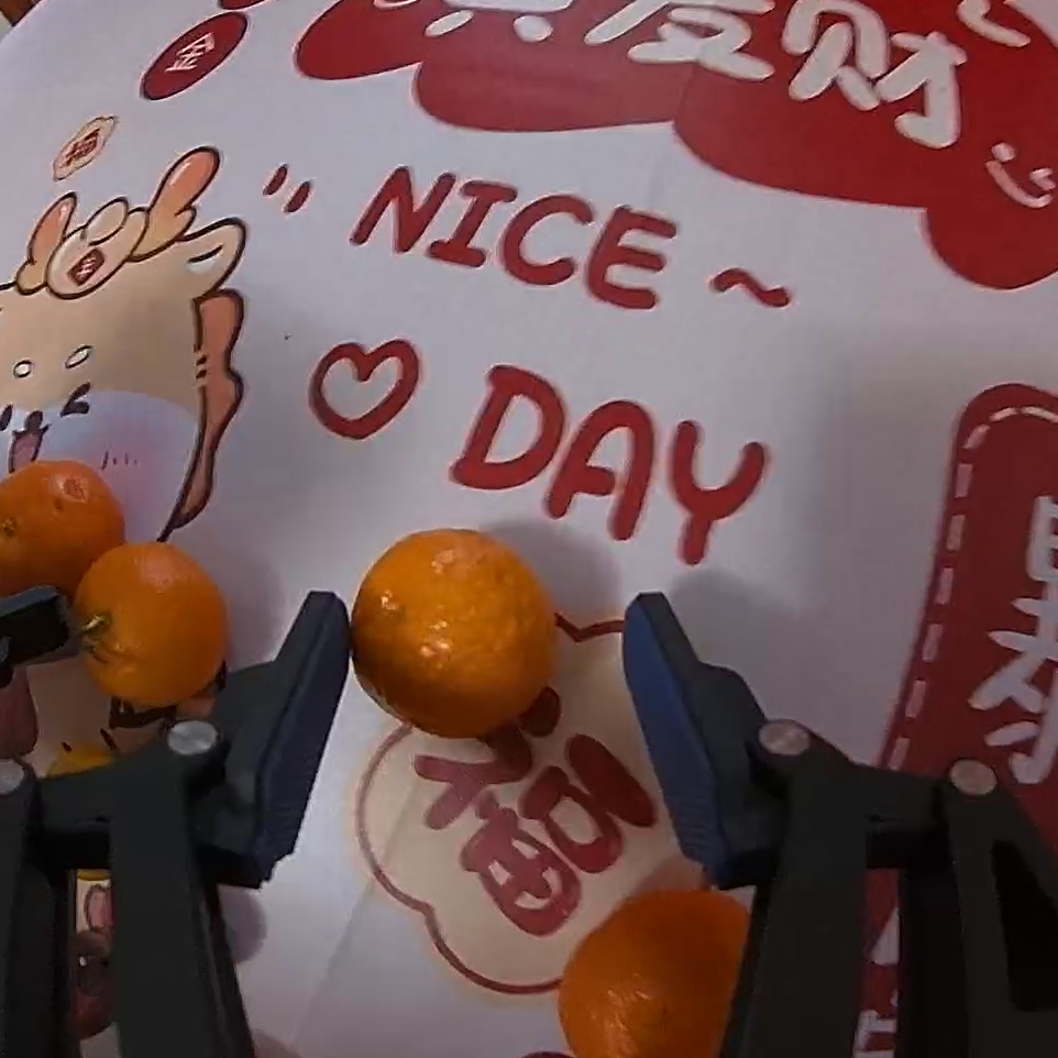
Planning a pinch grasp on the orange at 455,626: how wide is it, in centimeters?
Roughly 4.0 centimeters.
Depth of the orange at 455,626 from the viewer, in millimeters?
Roughly 114 millimeters.
